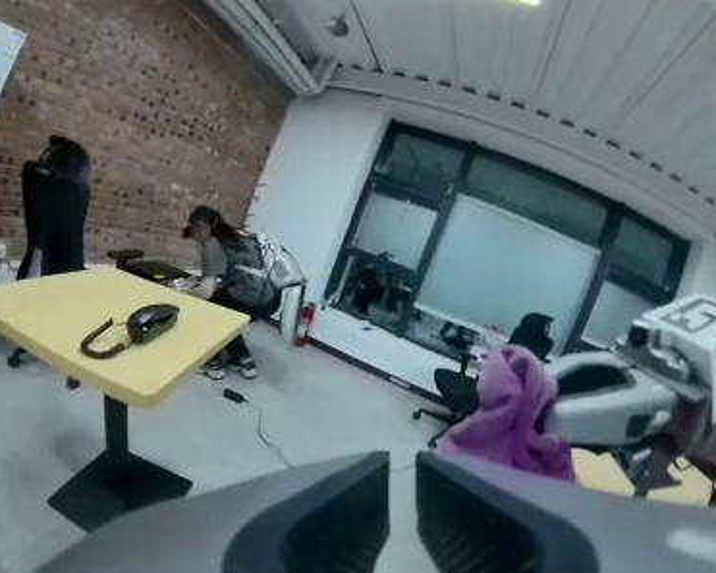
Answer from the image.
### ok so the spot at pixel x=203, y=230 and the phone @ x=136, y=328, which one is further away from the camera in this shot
the spot at pixel x=203, y=230

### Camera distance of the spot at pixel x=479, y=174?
2.70 m

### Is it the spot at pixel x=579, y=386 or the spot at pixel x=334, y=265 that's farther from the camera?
the spot at pixel x=334, y=265

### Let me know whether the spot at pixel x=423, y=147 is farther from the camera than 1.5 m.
yes

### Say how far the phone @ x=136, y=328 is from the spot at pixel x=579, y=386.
0.72 m

